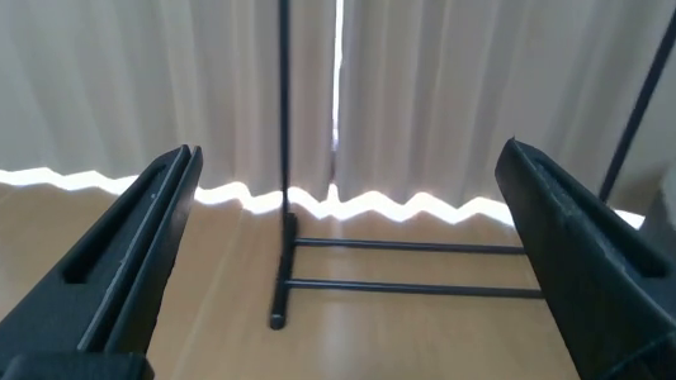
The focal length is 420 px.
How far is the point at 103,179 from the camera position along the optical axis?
138.3 centimetres

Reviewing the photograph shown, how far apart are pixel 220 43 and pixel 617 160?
1010mm

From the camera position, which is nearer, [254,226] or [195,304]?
[195,304]

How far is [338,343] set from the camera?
0.93m

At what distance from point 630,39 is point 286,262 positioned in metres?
1.04

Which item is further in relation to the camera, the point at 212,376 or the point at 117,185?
the point at 117,185

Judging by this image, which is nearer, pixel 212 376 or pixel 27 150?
pixel 212 376

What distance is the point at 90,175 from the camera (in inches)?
54.63

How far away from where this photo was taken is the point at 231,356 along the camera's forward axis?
0.89m

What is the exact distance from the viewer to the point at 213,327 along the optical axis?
949 millimetres

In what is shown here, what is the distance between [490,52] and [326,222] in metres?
0.67

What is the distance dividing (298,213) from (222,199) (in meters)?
0.26

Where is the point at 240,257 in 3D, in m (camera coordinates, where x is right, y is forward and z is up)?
(-0.270, 1.133, -0.186)

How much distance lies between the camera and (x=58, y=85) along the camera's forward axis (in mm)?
1203

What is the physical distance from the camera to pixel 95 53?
113.4 cm

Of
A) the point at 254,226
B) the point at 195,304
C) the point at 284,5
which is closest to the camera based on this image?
the point at 284,5

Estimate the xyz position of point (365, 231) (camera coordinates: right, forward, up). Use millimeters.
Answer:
(82, 1267, -123)

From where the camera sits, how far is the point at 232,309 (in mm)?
991

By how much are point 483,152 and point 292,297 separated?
699 millimetres

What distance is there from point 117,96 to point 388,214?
2.985ft

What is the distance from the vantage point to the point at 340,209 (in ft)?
4.37

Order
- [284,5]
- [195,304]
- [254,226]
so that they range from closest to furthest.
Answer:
[284,5] → [195,304] → [254,226]

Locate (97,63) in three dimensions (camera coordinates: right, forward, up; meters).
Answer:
(-0.703, 1.151, 0.368)
